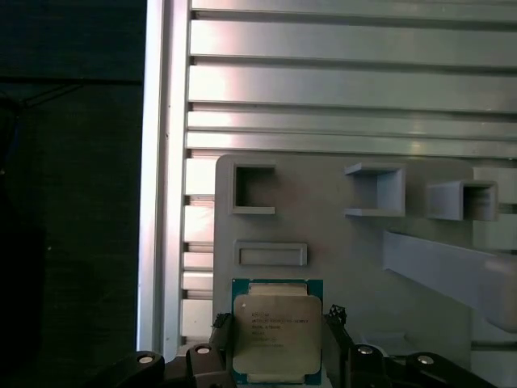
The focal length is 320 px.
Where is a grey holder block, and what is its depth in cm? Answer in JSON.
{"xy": [467, 198], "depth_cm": 24.9}
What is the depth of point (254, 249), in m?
0.256
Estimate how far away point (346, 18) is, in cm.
27.4
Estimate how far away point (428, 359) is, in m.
0.100
